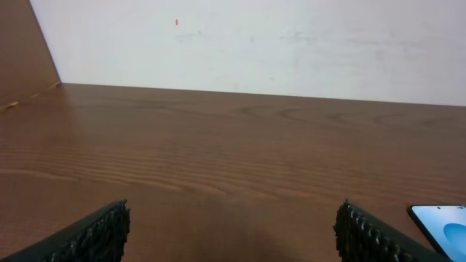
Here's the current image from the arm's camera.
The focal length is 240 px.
(1) For the fingertips to meet the phone near (439, 219), what sideways, vertical and forward/back shift is required? Answer in centimeters. Answer in a sentence.
Solution: Go 25.0 centimeters to the right, 15.0 centimeters down and 13.9 centimeters forward.
